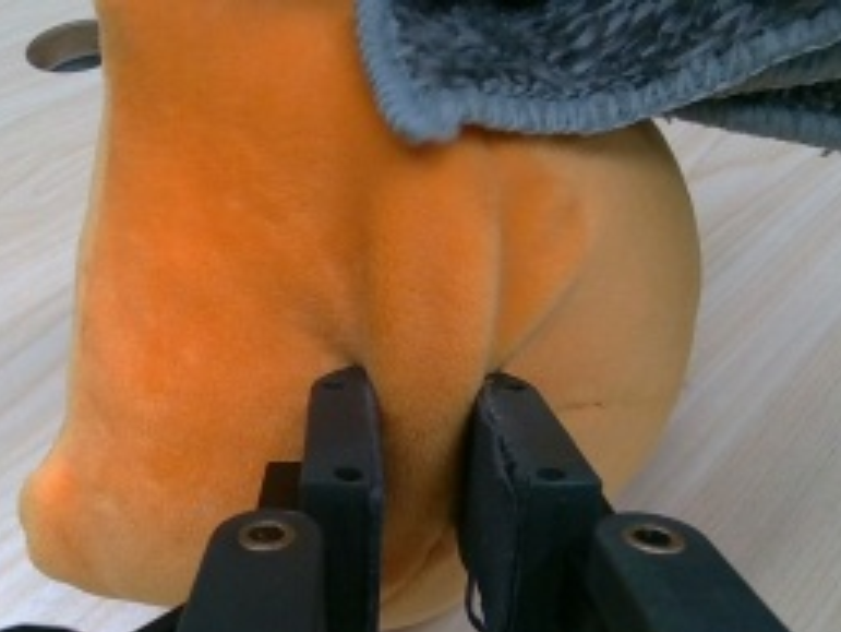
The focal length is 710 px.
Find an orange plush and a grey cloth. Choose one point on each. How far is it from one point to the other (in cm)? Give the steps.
Orange plush: pixel (305, 247), depth ~ 9.0 cm
Grey cloth: pixel (816, 73), depth ~ 10.3 cm
Difference in the image plane ~ 7.9 cm
Depth difference = 10.3 - 9.0 = 1.3 cm
Distance = sqrt(difference in the image plane**2 + depth difference**2) = sqrt(7.9**2 + 1.3**2) = 8.0 cm
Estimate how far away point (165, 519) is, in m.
0.094
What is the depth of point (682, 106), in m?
0.097
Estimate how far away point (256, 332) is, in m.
0.091
